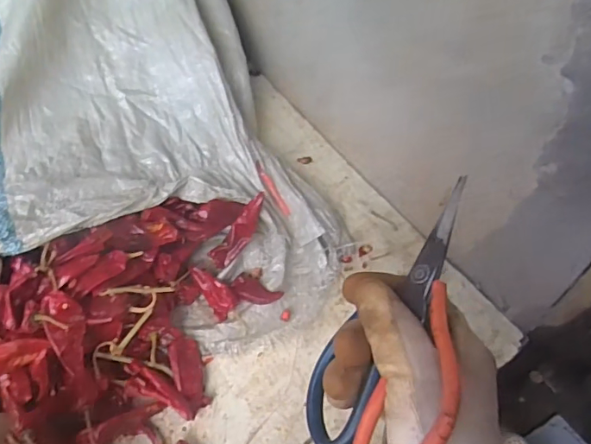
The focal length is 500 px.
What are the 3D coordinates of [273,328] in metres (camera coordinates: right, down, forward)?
(-0.027, 0.126, 0.587)

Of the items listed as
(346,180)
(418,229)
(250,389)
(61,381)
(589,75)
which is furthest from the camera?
(346,180)

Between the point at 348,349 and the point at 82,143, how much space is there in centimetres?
48.4

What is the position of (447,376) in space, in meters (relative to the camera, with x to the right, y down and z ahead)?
(0.072, 0.075, 0.249)

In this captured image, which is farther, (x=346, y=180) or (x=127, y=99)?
(x=346, y=180)

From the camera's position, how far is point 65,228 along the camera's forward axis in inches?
19.29

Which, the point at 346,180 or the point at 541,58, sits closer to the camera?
the point at 541,58

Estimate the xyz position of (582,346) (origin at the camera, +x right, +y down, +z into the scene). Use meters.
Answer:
(0.316, 0.139, 0.591)

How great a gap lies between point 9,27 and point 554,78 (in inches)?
25.69

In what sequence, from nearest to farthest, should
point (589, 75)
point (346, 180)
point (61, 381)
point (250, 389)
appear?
point (589, 75) → point (61, 381) → point (250, 389) → point (346, 180)

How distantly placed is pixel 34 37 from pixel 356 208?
497 mm

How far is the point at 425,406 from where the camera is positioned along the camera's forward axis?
243 millimetres

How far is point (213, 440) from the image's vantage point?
1.682 feet

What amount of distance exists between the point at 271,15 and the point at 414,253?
0.432m

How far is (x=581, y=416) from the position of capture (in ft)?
1.955

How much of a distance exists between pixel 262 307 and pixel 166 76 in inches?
14.29

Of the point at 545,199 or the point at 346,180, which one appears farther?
the point at 346,180

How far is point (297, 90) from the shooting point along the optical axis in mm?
827

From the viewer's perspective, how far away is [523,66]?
49.5cm

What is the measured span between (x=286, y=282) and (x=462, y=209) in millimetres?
232

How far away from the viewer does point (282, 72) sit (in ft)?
2.752

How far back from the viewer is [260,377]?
55.7 cm

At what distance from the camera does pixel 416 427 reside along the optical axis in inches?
9.45
